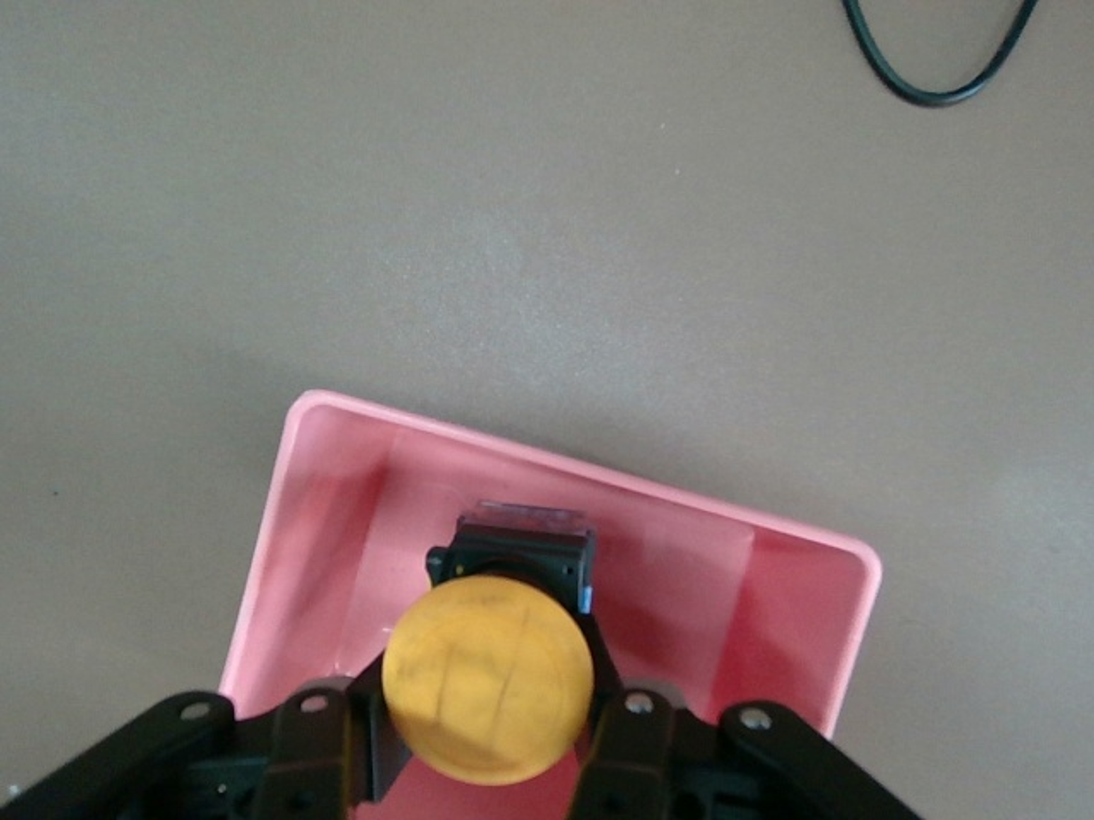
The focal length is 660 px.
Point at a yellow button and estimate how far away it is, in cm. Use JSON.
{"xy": [488, 661], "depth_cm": 11.8}
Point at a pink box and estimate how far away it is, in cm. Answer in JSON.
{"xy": [727, 602], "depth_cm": 22.1}
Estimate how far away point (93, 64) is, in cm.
22.6
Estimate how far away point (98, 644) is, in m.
0.23
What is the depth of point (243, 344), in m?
0.23
